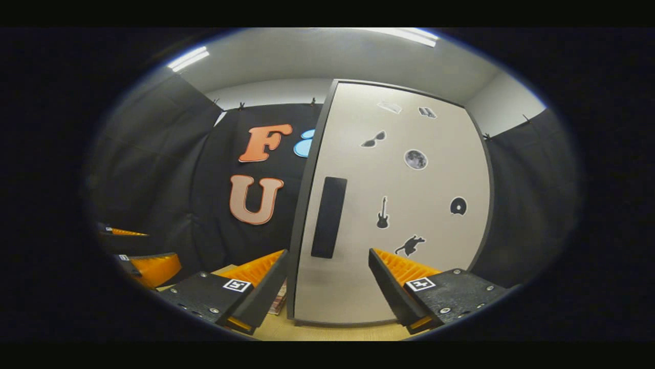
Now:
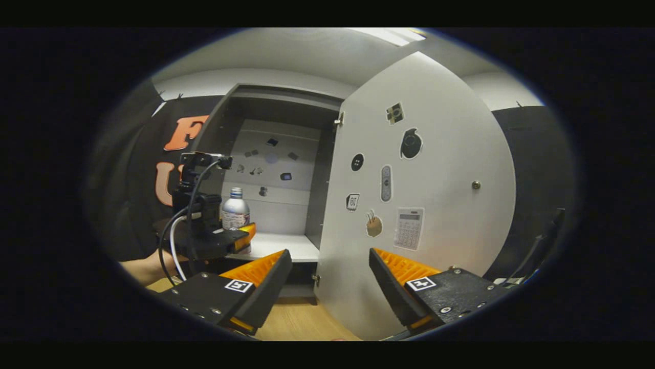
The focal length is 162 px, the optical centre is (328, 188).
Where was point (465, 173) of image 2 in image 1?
moved
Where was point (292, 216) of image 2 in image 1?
hidden
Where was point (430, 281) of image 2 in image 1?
on the gripper
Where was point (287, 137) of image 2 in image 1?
hidden
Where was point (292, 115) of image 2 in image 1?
hidden
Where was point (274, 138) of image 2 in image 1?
hidden
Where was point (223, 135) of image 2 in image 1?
hidden
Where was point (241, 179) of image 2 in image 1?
hidden
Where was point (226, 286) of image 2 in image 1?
on the gripper
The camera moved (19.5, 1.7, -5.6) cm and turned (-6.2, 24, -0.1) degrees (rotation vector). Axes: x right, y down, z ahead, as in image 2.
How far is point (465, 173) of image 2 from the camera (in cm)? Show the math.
Match in image 1: it moved, so can't triangulate
Depth by eye ~ 11.1 cm
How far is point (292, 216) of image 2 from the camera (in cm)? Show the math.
Match in image 1: hidden, so can't triangulate
Depth by eye ~ 72.8 cm
